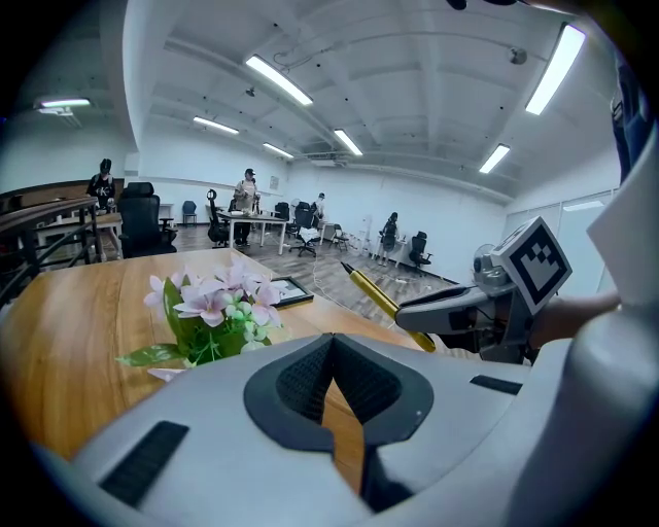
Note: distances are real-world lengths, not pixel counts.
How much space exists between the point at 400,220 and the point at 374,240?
102.7 centimetres

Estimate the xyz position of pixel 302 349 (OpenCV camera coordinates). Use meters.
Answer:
(-0.015, 0.050, 0.080)

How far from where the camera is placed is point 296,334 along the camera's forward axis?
1.086 feet

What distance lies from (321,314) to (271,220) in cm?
279.5

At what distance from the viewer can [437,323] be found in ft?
0.446

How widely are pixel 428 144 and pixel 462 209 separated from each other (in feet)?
6.941

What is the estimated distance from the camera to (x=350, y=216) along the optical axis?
17.301 feet

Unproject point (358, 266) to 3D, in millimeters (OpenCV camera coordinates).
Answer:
(715, 147, 3752)

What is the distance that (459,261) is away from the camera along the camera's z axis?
12.347ft

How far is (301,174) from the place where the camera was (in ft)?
19.907

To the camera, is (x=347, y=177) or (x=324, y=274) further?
(x=347, y=177)

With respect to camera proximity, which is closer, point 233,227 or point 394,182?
point 233,227

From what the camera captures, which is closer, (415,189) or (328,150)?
(415,189)

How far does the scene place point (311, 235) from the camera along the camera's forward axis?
143.34 inches

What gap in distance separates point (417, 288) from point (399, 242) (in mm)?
1765

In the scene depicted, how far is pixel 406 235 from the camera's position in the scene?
4479 millimetres

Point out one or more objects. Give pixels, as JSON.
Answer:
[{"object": "knife", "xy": [376, 300]}]

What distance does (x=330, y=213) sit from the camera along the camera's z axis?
562.1 cm
